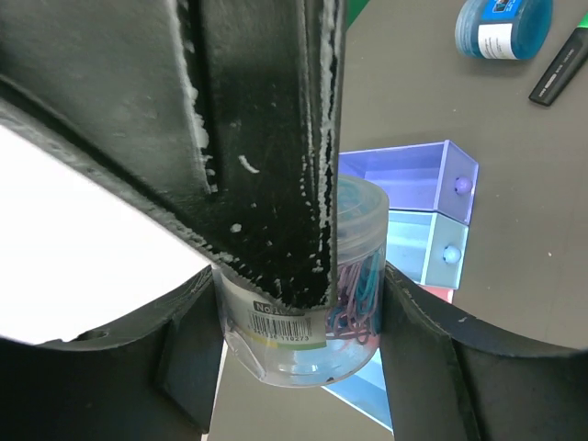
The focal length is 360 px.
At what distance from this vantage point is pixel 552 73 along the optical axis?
360mm

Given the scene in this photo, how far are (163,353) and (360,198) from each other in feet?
0.213

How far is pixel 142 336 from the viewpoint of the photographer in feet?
0.238

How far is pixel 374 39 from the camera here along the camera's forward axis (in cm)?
57.9

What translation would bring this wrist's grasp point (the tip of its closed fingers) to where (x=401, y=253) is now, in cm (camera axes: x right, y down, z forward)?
(13.2, 2.2, 31.6)

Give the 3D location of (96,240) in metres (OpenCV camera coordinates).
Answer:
(-0.315, 0.030, 0.553)

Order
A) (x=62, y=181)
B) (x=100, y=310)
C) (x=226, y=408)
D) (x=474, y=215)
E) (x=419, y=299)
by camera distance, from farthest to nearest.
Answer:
(x=226, y=408) > (x=100, y=310) > (x=62, y=181) > (x=474, y=215) > (x=419, y=299)

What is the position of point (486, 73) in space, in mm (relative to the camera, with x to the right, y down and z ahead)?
(226, -178, 427)

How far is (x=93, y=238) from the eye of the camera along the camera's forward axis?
551 millimetres

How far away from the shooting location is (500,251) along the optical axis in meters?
0.379

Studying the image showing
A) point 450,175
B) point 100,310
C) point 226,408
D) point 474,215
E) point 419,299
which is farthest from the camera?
point 226,408

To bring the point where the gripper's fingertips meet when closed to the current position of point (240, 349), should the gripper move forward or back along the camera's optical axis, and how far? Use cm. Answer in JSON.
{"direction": "back", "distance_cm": 3.6}

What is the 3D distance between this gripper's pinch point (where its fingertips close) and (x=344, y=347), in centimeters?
5.0

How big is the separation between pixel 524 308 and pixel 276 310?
0.348m

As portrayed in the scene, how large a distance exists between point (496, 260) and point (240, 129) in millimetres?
392

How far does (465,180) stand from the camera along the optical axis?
0.382 metres

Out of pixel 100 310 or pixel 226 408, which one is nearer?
pixel 100 310

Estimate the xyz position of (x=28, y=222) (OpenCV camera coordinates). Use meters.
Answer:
(-0.379, 0.002, 0.498)

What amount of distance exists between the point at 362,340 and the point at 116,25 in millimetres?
98

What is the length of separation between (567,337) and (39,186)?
0.654 meters

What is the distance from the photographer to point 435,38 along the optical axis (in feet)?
1.611

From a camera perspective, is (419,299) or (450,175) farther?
(450,175)

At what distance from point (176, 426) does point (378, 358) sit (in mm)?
416

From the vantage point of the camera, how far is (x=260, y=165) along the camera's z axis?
0.215 ft

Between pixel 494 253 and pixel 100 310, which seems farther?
pixel 100 310

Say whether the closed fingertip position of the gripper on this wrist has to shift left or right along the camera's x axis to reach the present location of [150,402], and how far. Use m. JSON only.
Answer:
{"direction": "left", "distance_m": 0.031}

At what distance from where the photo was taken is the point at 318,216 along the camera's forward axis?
72 millimetres
